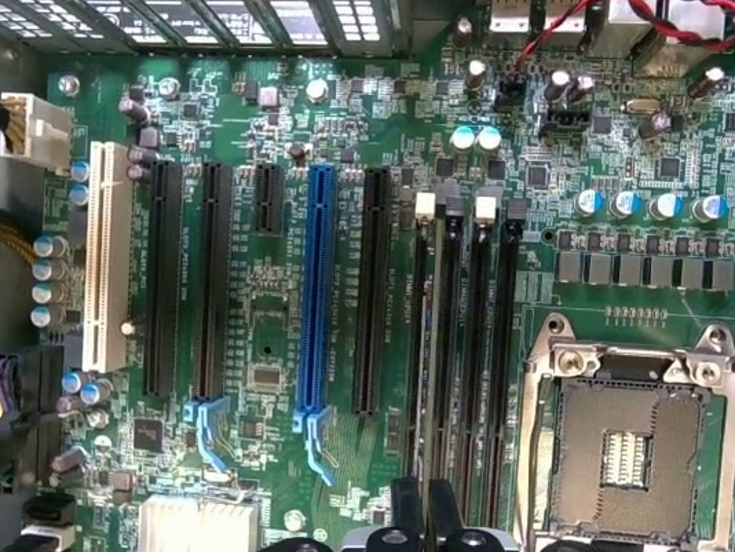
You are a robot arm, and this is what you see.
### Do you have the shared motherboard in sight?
Yep.

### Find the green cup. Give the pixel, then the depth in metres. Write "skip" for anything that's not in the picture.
skip

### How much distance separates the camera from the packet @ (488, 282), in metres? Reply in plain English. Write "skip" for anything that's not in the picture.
skip

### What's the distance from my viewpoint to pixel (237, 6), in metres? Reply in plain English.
From where the picture was taken, pixel (237, 6) is about 0.176 m away.

